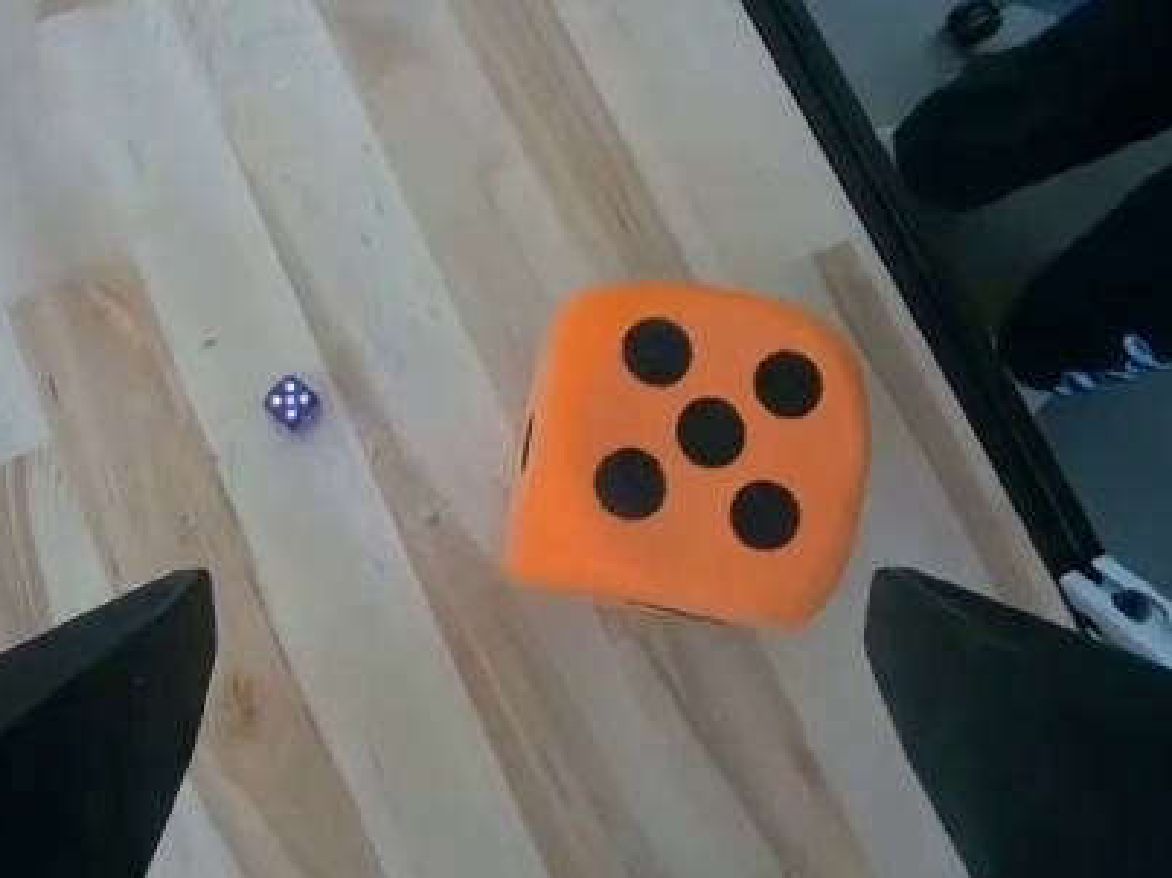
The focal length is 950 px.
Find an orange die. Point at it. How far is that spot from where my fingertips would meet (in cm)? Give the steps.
Where the fingertips would meet: pixel (548, 603), depth ≈ 11.0 cm
Orange die: pixel (696, 428), depth ≈ 22.1 cm
Forward = object depth - fingertip depth = 22.1 - 11.0 = 11.1 cm
Right of the fingertips ≈ 4.5 cm
Down from the fingertips ≈ -2.1 cm
Total distance = sqrt(forward^2 + right^2 + down^2) = sqrt(11.1^2 + 4.5^2 + (-2.1)^2) = 12.2 cm
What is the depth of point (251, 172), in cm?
31.3
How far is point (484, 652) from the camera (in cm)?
28.9
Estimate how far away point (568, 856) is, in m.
0.280
